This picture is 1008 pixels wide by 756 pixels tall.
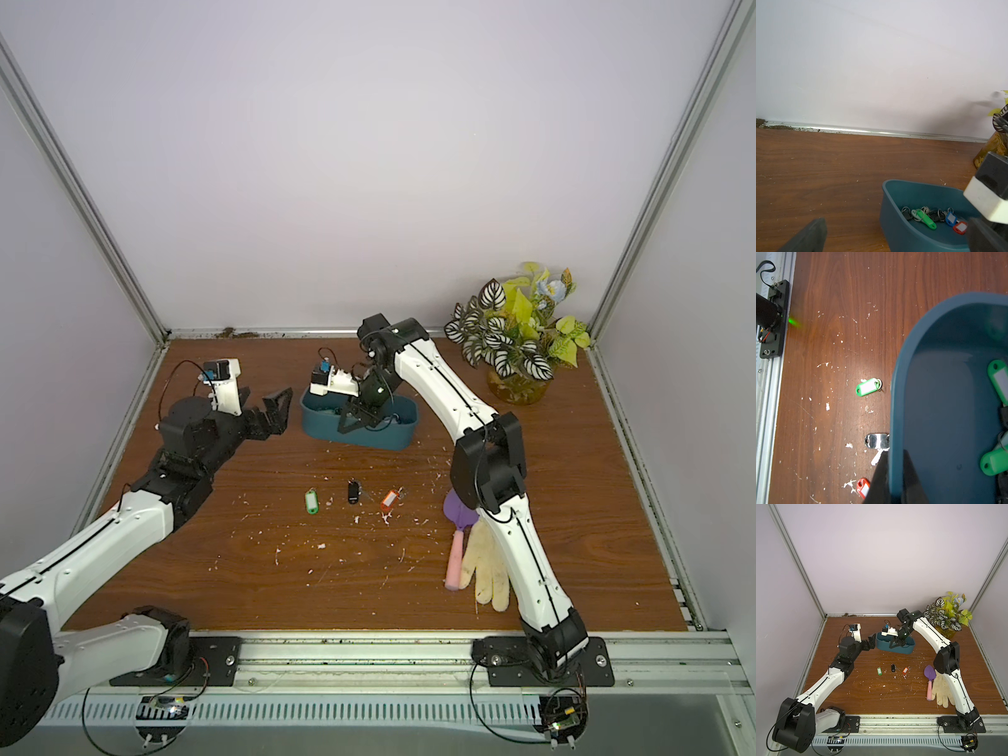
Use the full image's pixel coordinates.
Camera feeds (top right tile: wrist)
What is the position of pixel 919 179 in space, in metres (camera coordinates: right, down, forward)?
(0.109, 0.148, 0.412)

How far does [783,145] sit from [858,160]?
0.630 ft

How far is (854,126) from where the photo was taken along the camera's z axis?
0.53m

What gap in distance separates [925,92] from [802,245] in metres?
0.49

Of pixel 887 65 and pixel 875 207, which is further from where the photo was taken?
pixel 887 65

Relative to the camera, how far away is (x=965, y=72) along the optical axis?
0.47 m

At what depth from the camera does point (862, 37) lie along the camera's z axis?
1.233ft

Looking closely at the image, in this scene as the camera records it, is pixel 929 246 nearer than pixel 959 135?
Yes

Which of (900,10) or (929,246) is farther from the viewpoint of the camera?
(900,10)

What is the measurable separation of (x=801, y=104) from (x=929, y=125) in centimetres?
45.0

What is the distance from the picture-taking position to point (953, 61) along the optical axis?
1.458 feet

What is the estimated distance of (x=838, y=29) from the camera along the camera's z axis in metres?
0.36

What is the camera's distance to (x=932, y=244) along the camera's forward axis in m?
0.15

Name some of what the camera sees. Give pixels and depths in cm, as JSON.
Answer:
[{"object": "red tag", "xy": [961, 228], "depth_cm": 27.8}, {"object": "blue tag", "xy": [951, 219], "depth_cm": 29.4}]

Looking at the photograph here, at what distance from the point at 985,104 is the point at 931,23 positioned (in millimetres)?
372

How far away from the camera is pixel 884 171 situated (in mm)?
409

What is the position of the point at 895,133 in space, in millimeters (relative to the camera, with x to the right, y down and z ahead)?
(52, 30, 551)

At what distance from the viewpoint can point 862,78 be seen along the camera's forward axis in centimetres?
43.6
